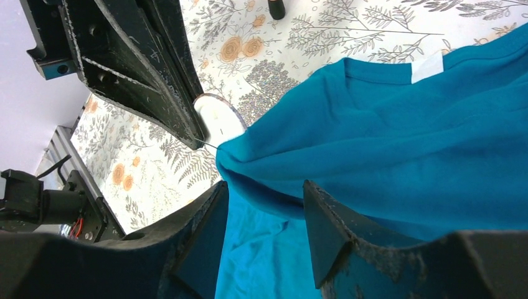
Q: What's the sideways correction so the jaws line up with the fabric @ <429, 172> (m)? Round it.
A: right by 0.13
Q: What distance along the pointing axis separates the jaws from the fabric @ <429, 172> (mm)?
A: 40
